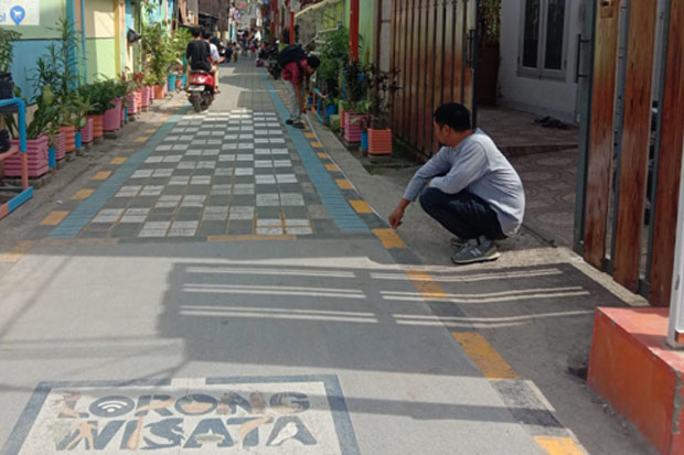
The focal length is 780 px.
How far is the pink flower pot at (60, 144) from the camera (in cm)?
980.5
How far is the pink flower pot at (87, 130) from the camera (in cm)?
1129.7
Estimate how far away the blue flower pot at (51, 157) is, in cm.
940.6
